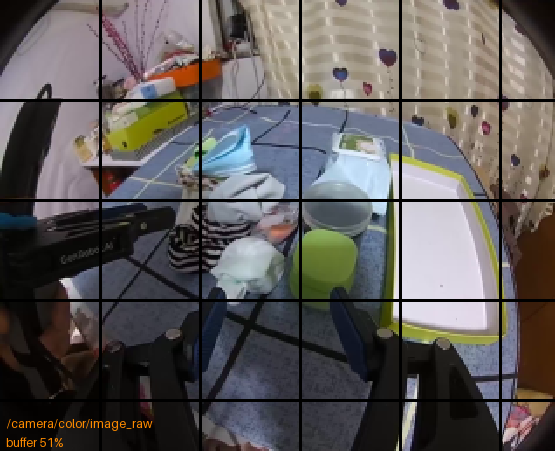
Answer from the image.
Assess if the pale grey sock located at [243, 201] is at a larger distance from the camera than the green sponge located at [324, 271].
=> Yes
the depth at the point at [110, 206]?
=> 34.6 cm
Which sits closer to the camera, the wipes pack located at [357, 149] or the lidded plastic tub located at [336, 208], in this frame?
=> The lidded plastic tub
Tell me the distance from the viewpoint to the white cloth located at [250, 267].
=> 17.9 cm
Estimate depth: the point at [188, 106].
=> 65.9 cm
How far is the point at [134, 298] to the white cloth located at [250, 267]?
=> 16.0 cm
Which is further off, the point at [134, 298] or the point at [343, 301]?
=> The point at [134, 298]
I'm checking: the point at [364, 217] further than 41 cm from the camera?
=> No
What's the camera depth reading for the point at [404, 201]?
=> 26.9 cm
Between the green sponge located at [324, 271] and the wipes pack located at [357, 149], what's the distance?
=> 17.0 cm
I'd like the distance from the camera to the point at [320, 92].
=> 55.0 cm
